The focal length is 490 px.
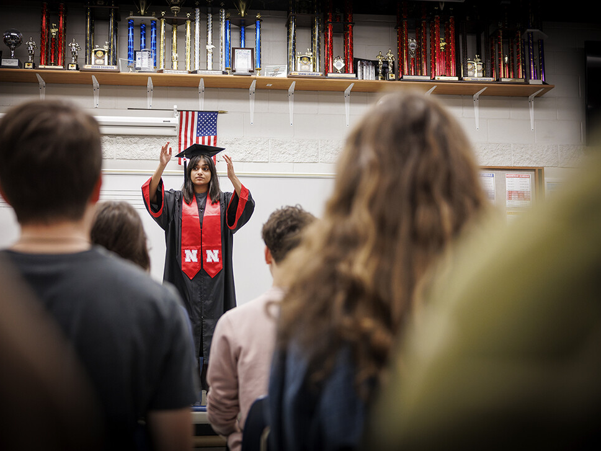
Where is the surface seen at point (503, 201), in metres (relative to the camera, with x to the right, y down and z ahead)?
(1.76, -0.21, 4.27)

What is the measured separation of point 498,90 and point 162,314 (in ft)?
13.9

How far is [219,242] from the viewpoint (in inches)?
128

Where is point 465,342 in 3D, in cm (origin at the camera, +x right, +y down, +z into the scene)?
(12, 8, 35)

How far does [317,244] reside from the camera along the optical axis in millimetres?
599

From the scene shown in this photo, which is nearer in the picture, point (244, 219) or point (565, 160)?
point (244, 219)

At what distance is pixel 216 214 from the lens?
10.7 feet

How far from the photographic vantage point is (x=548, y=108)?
4485 millimetres

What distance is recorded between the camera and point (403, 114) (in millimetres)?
613

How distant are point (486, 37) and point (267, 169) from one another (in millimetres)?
2228

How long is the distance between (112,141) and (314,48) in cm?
183

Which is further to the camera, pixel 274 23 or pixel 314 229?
pixel 274 23

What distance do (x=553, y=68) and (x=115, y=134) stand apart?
390 cm

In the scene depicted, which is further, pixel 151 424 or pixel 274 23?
pixel 274 23

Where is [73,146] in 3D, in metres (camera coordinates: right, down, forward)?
(-0.35, -0.12, 0.75)

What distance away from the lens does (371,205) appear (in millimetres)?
578

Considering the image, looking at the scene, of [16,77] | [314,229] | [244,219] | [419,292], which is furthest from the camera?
[16,77]

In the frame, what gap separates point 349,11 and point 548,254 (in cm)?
420

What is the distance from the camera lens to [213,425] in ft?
4.30

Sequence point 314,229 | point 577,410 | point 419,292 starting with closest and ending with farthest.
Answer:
point 577,410, point 419,292, point 314,229

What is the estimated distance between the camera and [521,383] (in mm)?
337

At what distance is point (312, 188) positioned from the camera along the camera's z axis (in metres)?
4.07

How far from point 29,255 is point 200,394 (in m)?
2.36
